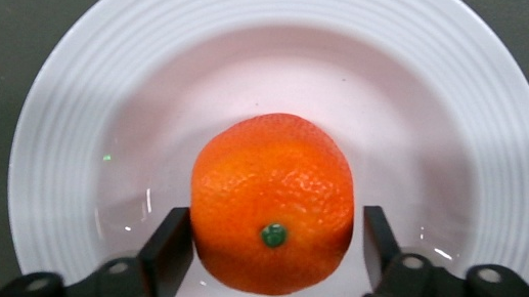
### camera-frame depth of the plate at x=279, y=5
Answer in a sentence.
Relative to the camera, the plate at x=279, y=5 sits at a depth of 14.9 cm.

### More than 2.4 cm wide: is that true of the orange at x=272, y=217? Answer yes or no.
yes

